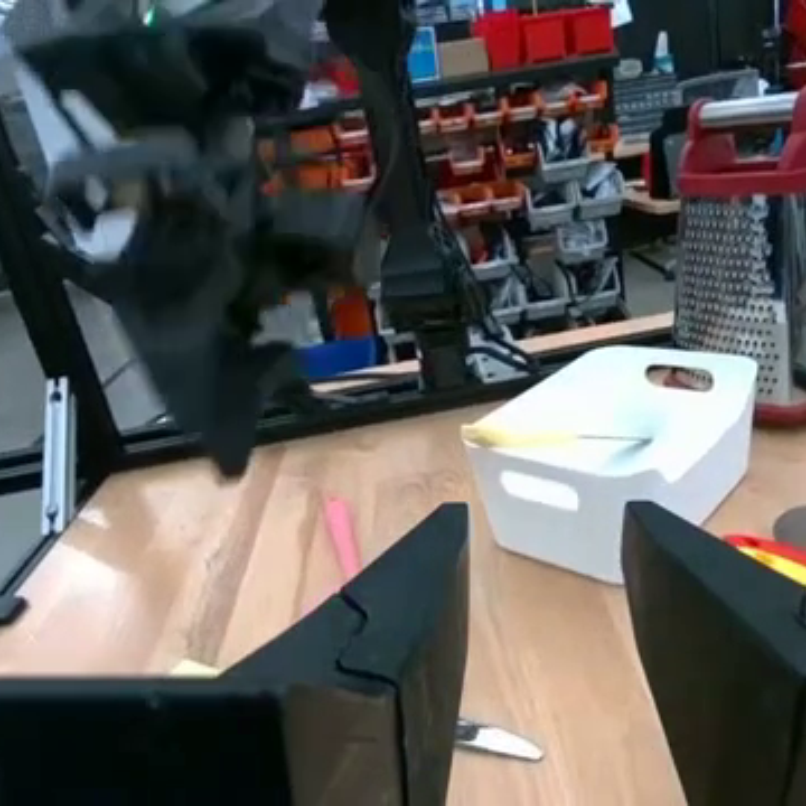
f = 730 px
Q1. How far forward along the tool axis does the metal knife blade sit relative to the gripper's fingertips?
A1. About 17.2 centimeters along the axis.

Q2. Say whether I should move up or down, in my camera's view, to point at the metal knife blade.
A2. Down, in the camera frame.

